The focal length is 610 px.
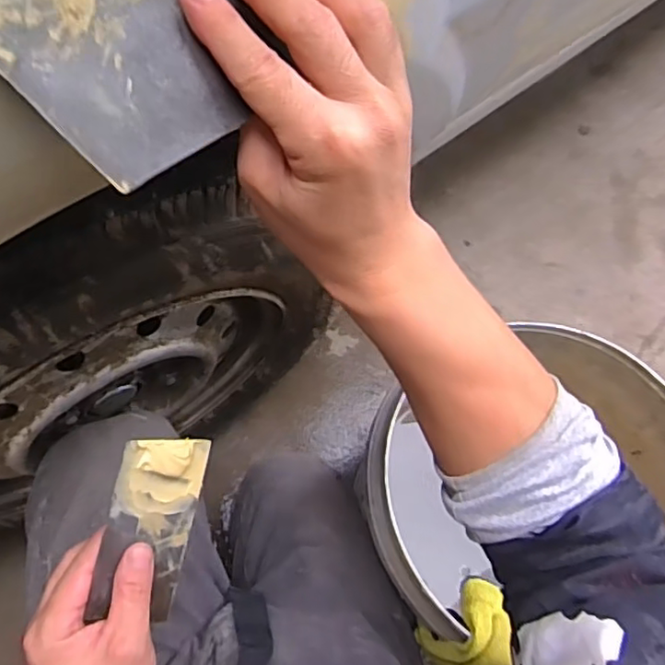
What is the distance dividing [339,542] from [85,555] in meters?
0.341

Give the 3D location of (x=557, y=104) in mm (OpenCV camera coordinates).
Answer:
(437, -447, 1212)

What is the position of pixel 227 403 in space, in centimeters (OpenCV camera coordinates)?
(-13.9, 9.3, 80.1)

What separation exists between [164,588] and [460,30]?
0.430 meters

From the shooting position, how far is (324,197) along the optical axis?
0.802 ft

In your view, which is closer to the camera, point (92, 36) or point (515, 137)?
point (92, 36)

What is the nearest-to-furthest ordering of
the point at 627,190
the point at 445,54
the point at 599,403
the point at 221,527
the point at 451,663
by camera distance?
the point at 445,54, the point at 451,663, the point at 599,403, the point at 221,527, the point at 627,190

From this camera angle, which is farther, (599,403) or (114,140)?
(599,403)

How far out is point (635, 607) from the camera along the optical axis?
28.0 cm

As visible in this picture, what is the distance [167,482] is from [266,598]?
0.772ft

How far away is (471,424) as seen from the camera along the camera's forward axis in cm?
30.7

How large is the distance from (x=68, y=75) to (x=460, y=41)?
31.7 cm

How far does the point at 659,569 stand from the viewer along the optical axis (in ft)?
0.966

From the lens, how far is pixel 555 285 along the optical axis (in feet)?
3.360

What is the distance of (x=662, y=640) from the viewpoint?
27.2cm

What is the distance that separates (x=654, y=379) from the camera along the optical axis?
594 millimetres

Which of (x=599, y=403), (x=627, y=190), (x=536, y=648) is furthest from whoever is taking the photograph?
(x=627, y=190)

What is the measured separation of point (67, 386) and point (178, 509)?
6.51 inches

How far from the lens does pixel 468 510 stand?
32.1 cm

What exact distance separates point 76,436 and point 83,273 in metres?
0.267

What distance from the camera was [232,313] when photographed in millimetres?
622

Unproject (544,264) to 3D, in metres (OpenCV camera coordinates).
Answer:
(0.355, -0.116, 1.059)

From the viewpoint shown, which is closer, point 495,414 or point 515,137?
point 495,414
